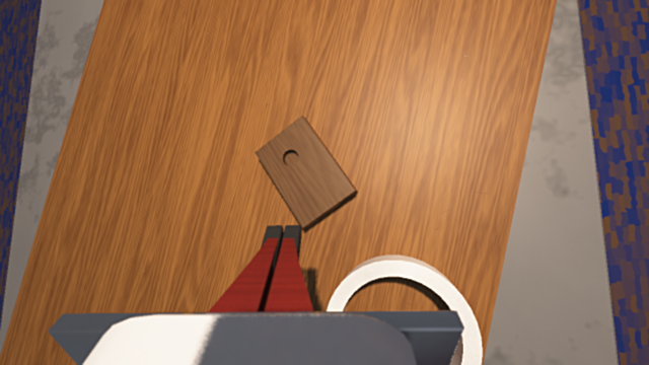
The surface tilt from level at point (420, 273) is 1°.
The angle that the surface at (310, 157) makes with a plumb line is 90°.
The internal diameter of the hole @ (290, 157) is 1.3 cm.
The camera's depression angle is 75°.
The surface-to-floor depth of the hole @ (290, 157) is 0.5 cm.
